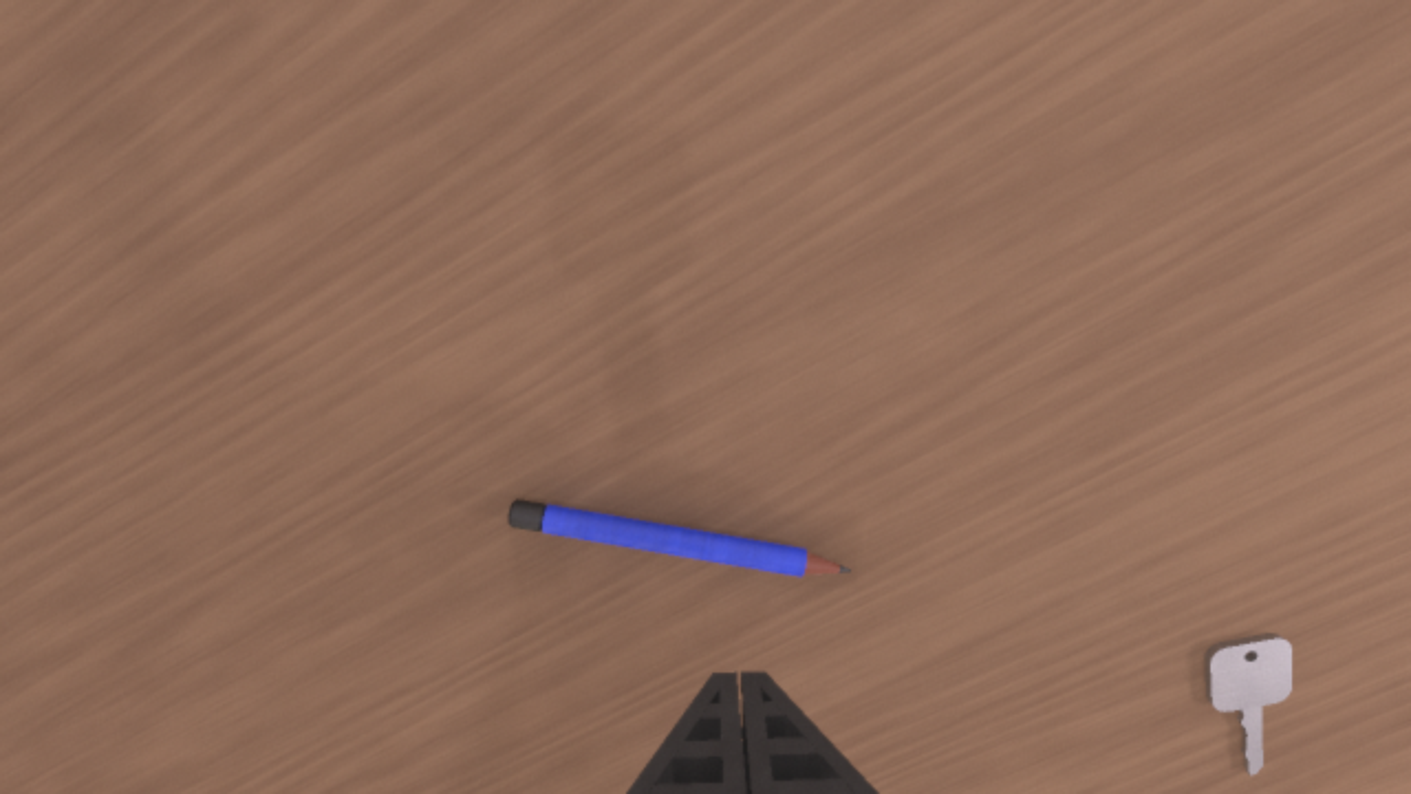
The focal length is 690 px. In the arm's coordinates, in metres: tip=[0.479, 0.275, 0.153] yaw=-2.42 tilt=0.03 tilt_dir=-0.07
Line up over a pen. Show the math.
Pen: pixel (669, 539)
Where the gripper would land: (731, 520)
Error right in the image ≈ -0.019 m
Error up in the image ≈ -0.002 m
Image right, in the arm's axes = (cos(yaw), sin(yaw)) = (cos(-2.42), sin(-2.42)) = (-0.751, -0.661)
Image up, in the arm's axes = (-sin(yaw), cos(yaw)) = (0.661, -0.751)
Move = error right × image right + error up × image up = -0.019 × (-0.751, -0.661) + (-0.002) × (0.661, -0.751) = (0.013, 0.014) m
Target = tip + move = (0.479, 0.275) + (0.013, 0.014) = (0.492, 0.289) m
Distance to move = √(0.013² + 0.014²) = 0.019 m
Lined up before moving (within 0.02 m)? 0.019 < 0.02, so yes
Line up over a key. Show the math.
Key: pixel (1248, 684)
Where the gripper would land: (731, 520)
Error right in the image ≈ 0.162 m
Error up in the image ≈ -0.060 m
Image right, in the arm's axes = (cos(yaw), sin(yaw)) = (cos(-2.42), sin(-2.42)) = (-0.751, -0.661)
Image up, in the arm's axes = (-sin(yaw), cos(yaw)) = (0.661, -0.751)
Move = error right × image right + error up × image up = 0.162 × (-0.751, -0.661) + (-0.060) × (0.661, -0.751) = (-0.161, -0.062) m
Target = tip + move = (0.479, 0.275) + (-0.161, -0.062) = (0.318, 0.213) m
Distance to move = √((-0.161)² + (-0.062)²) = 0.173 m
Lined up before moving (within 0.02 m)? 0.173 ≥ 0.02, so no
